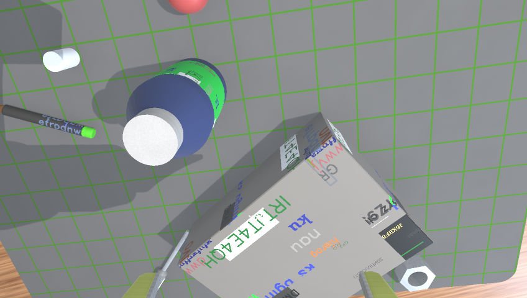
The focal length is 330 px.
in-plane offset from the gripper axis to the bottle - Left by 0.05 metres, then up by 0.05 metres.
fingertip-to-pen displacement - Left by 0.19 metres, then up by 0.01 metres, then forward by 0.17 metres.
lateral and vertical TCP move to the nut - Right by 0.17 metres, then down by 0.17 metres.
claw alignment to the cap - Left by 0.16 metres, then up by 0.07 metres.
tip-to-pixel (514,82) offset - Right by 0.21 metres, then up by 0.05 metres, then forward by 0.18 metres.
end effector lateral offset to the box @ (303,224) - Right by 0.03 metres.
